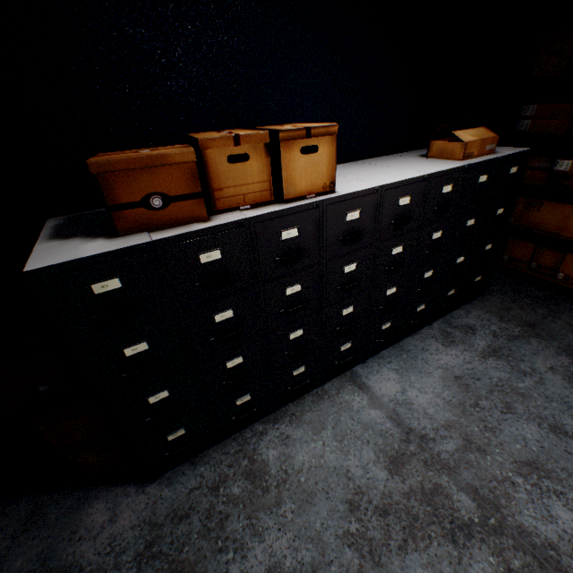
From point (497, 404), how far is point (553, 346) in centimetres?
88

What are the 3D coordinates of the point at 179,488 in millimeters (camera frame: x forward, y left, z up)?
(1568, 586, -1105)

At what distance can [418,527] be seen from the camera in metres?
1.35

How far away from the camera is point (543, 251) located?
288 cm

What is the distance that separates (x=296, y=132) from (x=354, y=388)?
166 centimetres

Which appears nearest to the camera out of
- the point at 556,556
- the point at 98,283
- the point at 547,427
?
the point at 98,283

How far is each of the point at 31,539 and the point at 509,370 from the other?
303 cm

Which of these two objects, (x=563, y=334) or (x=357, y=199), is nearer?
(x=357, y=199)

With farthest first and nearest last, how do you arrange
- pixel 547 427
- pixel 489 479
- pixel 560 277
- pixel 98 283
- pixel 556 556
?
pixel 560 277 > pixel 547 427 > pixel 489 479 > pixel 556 556 > pixel 98 283

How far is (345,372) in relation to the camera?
216 centimetres

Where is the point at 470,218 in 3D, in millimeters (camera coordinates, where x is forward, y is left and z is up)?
(2146, -1378, 513)

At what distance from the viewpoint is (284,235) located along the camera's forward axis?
1.36m

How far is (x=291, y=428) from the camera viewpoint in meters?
1.82

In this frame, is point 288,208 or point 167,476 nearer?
point 288,208

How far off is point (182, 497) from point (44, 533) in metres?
0.67

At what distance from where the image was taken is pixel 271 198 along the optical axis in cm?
136

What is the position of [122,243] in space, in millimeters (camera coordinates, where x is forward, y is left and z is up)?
(1060, 608, 157)

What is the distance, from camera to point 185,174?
1107 mm

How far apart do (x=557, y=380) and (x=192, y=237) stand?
8.35 feet

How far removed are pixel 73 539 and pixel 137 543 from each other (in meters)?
0.33

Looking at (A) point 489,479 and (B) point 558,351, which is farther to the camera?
(B) point 558,351

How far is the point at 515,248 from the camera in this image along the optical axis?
304cm

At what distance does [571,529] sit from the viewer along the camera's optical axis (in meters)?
1.31
